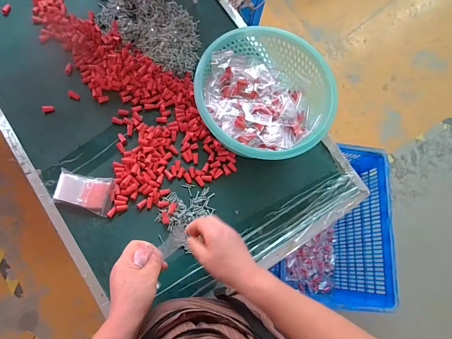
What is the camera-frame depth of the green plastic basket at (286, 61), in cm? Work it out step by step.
Opposite edges: (194, 93), (338, 93)
Physical size across the line of sight ≈ 29.7 cm
Size in pixels = 338 - 194 = 144 px
Focal length ≈ 290 px
Distance from the camera = focal length * physical size / size in pixels = 290 * 29.7 / 144 = 59.8 cm
